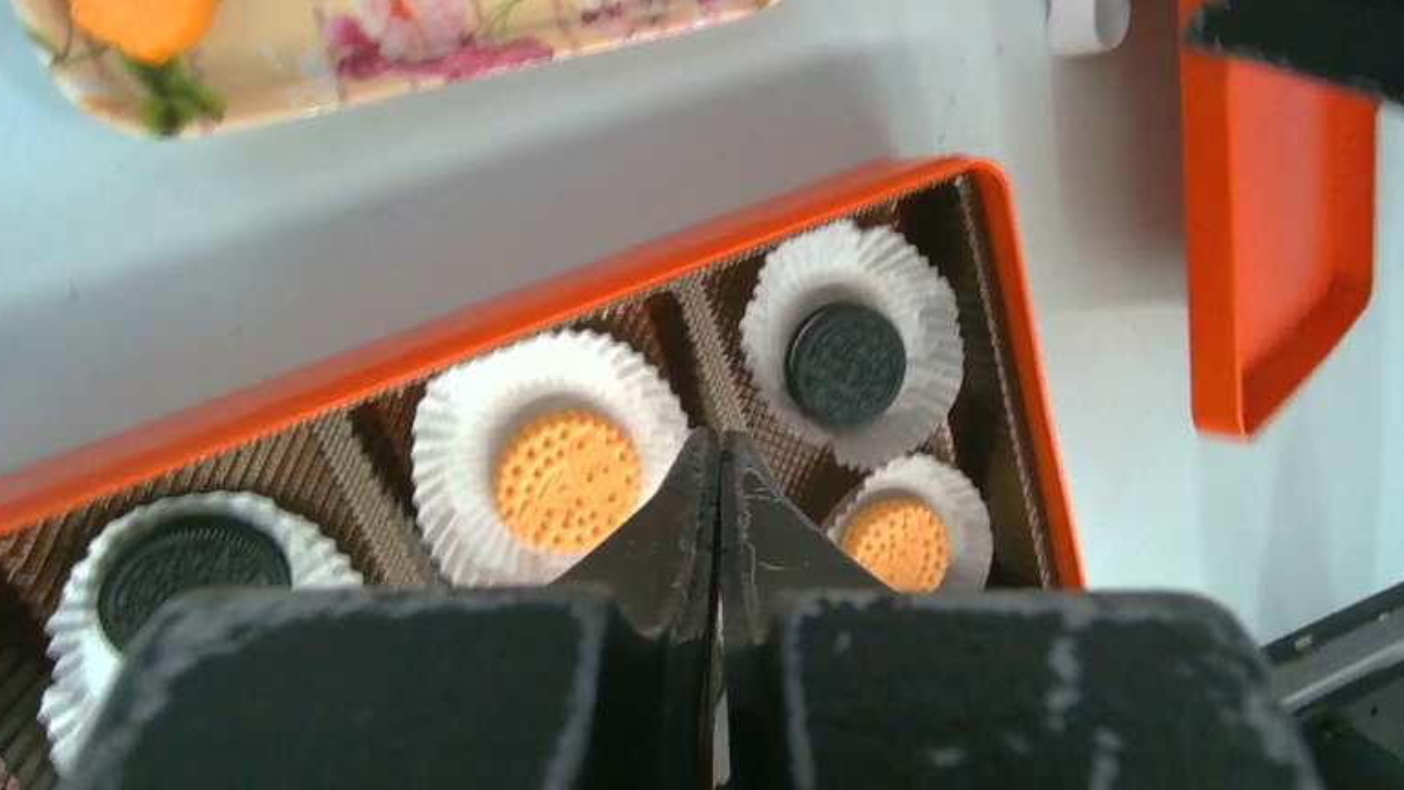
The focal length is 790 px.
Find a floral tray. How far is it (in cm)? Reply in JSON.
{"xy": [383, 2], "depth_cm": 22.7}
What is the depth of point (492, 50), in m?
0.235
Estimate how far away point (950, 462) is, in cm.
31.6
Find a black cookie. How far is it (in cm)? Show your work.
Location: (847, 363)
Edges: (817, 421), (872, 311)
Size in the image = √((872 - 817)² + (421 - 311)²) = 123 px
Physical size ≈ 4.5 cm
Distance = focal length × physical size / size in the image = 790 × 4.5 / 123 = 28.9 cm
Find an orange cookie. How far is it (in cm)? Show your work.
Location: (567, 477)
Edges: (495, 482), (638, 482)
Size in the image = 638 - 495 = 143 px
Physical size ≈ 4.7 cm
Distance = focal length × physical size / size in the image = 790 × 4.7 / 143 = 26.0 cm
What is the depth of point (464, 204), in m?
0.248
